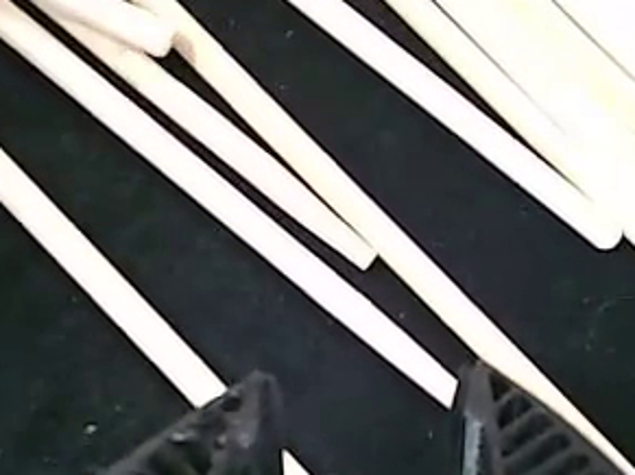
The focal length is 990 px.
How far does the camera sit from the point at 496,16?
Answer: 0.176 meters
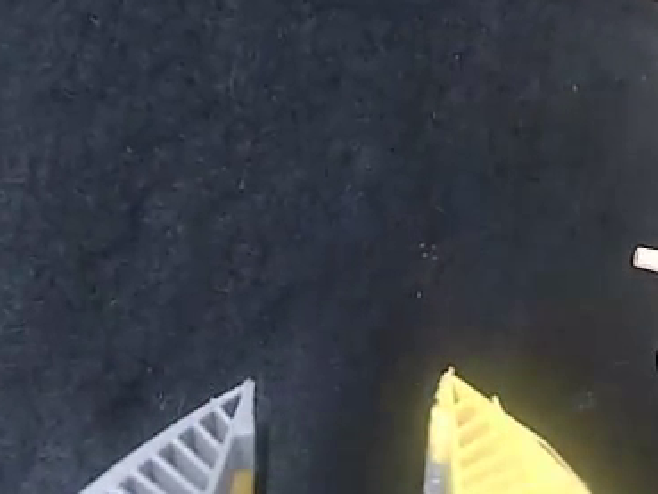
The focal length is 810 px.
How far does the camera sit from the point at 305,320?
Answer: 0.161 meters
